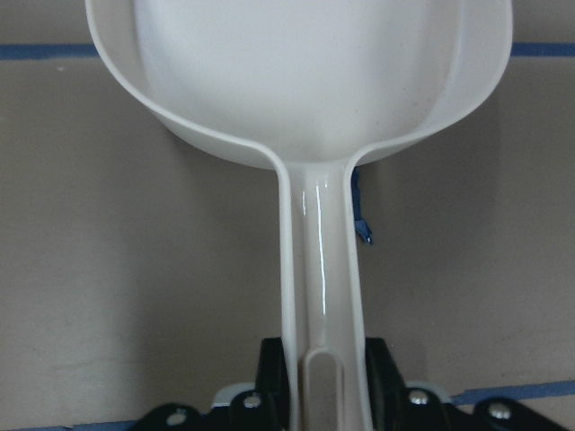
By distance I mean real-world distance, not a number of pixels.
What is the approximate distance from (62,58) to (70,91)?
22mm

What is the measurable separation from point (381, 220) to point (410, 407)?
183 mm

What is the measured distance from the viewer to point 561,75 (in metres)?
0.298

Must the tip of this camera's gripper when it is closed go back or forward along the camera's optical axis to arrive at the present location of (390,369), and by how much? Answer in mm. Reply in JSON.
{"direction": "back", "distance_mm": 31}

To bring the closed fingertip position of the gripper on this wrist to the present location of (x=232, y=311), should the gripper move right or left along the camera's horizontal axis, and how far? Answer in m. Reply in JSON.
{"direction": "left", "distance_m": 0.050}

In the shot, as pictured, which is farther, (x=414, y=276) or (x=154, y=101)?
(x=414, y=276)

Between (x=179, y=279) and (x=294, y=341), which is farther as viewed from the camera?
(x=179, y=279)

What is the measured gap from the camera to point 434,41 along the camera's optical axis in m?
0.222

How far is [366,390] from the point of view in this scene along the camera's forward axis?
13.8 centimetres

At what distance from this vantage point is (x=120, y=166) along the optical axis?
0.268 m

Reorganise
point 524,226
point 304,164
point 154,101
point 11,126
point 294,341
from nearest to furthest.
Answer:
point 294,341
point 304,164
point 154,101
point 11,126
point 524,226

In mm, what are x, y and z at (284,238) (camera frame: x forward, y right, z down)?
(155, -2, 8)

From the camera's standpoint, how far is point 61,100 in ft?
0.873

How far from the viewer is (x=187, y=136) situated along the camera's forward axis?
18.0 centimetres

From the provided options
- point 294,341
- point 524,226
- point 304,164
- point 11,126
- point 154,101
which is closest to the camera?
point 294,341

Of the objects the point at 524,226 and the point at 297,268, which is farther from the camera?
the point at 524,226

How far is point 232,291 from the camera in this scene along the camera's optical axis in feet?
0.894

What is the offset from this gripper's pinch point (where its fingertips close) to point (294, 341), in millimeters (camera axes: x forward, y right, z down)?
(-16, -11, -14)

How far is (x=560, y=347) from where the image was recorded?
0.955 feet

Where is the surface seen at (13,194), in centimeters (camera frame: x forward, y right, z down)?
(26.2, -17.5, -1.4)

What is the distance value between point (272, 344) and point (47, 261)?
7.42 inches

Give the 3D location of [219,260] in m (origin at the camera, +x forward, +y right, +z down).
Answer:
(0.272, -0.046, 0.029)

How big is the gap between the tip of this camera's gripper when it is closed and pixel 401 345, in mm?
139

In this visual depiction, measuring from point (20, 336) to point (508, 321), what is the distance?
1.057ft

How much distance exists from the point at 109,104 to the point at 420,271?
0.765 ft

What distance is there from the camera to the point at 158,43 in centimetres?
21.5

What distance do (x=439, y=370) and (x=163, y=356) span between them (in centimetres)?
18.4
